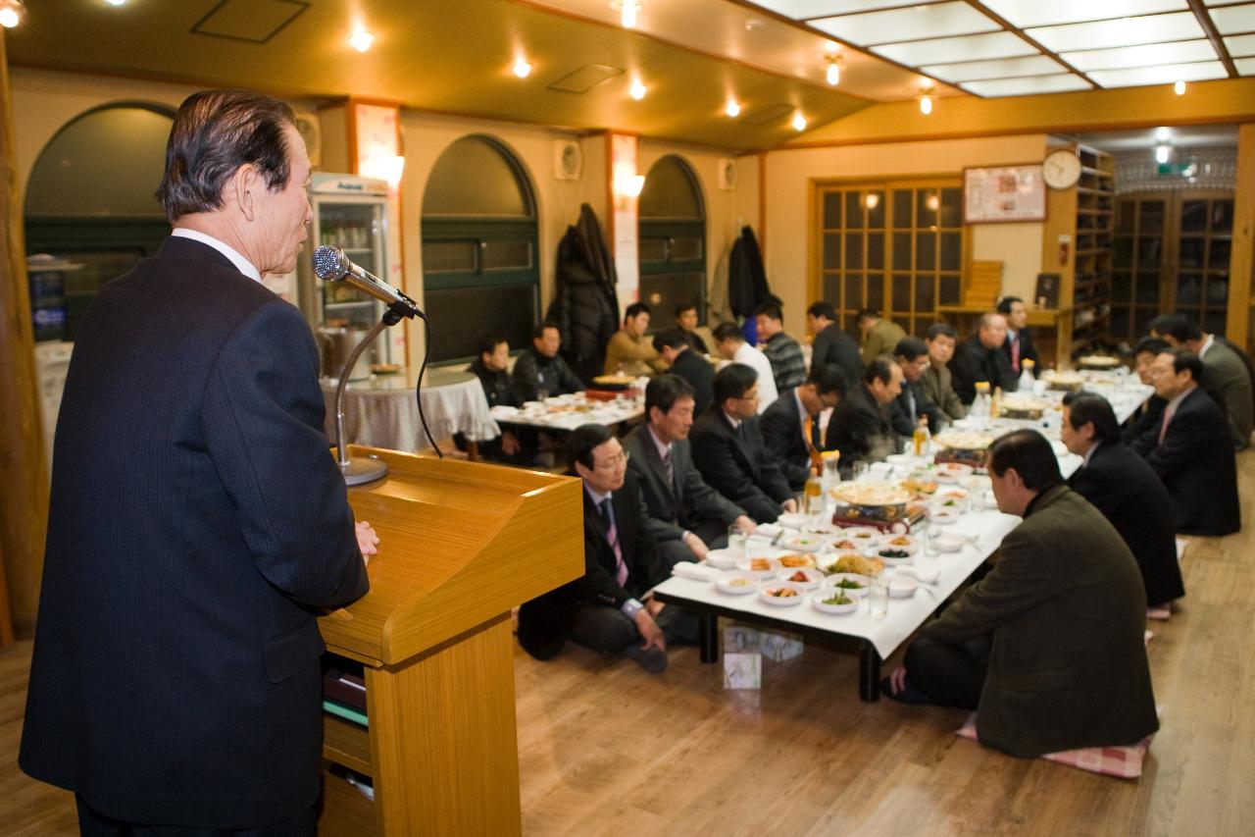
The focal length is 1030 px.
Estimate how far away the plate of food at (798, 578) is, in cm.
384.6
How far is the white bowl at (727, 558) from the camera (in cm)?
408.8
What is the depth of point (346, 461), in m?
2.275
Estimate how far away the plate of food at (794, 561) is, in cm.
397.7
